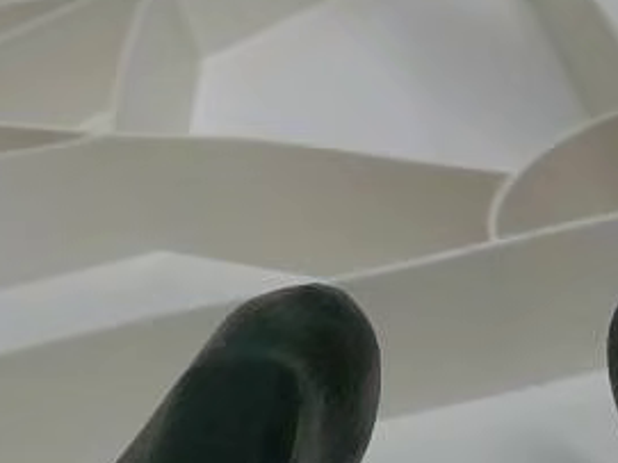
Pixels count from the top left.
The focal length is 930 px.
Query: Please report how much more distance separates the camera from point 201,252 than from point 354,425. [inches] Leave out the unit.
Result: 4.0
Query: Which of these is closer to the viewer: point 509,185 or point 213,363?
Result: point 213,363
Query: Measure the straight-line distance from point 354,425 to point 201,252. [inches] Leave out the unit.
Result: 4.2
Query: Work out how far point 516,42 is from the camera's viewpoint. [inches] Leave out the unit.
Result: 9.4
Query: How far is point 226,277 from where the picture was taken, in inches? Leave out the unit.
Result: 7.2
